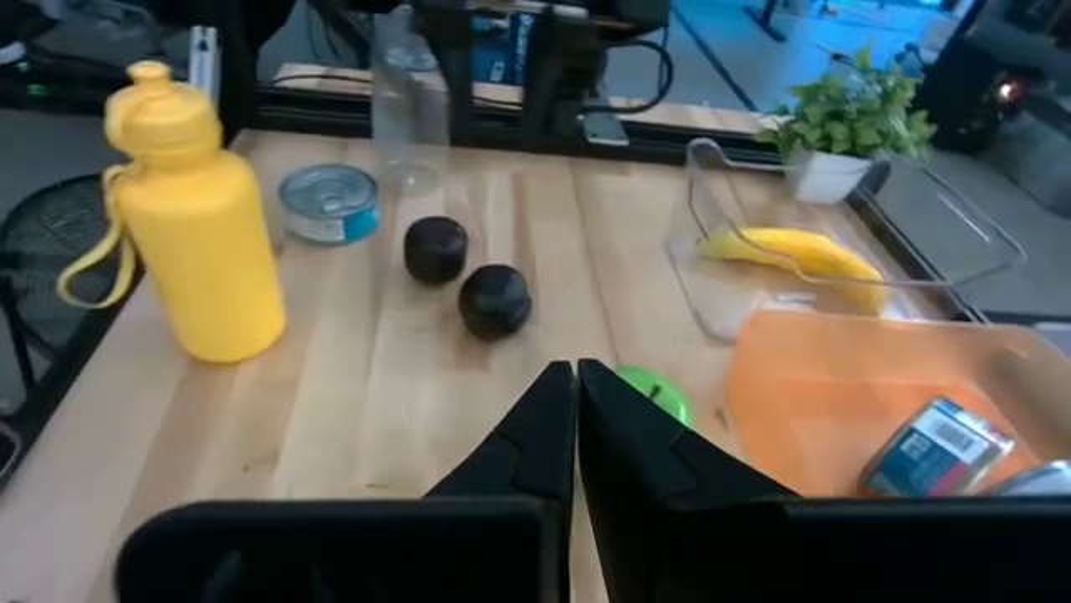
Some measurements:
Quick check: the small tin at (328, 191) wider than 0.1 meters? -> no
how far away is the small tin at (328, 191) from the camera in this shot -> The camera is 49 centimeters from the small tin at (328, 191).
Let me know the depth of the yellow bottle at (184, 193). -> Somewhere near 29 centimeters.
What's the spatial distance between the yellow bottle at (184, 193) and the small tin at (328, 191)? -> Roughly 20 centimeters in a straight line.
